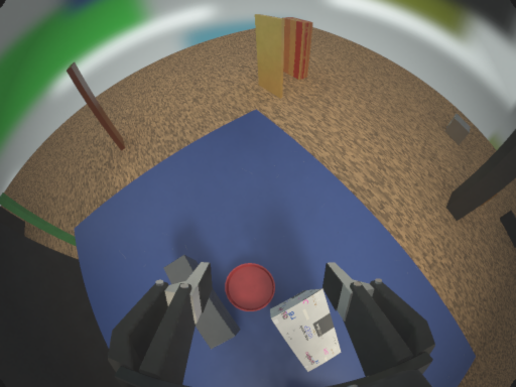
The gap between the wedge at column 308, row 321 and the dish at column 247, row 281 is 0.4 inches.
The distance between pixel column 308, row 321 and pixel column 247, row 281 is 5.4 inches.
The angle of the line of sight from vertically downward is 29 degrees.
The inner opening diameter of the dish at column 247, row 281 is 3.1 inches.
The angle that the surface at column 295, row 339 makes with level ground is 42 degrees.
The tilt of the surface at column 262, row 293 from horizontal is 0 degrees.
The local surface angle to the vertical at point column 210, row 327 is 90 degrees.
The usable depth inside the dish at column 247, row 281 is 0.4 inches.
